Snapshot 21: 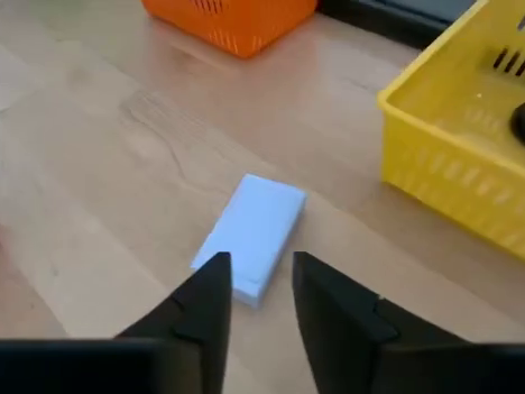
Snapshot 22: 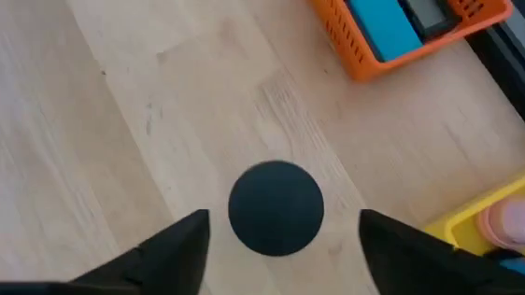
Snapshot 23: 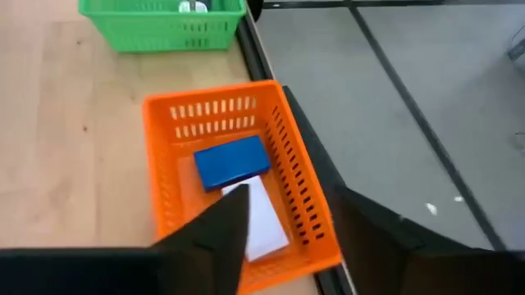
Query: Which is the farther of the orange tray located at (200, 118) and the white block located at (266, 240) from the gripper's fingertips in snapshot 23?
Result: the orange tray
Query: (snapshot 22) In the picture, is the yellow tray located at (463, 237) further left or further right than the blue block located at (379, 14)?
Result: right
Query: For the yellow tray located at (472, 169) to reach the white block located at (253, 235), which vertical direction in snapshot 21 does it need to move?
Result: down
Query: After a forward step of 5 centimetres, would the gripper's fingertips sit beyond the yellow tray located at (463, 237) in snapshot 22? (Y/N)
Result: N
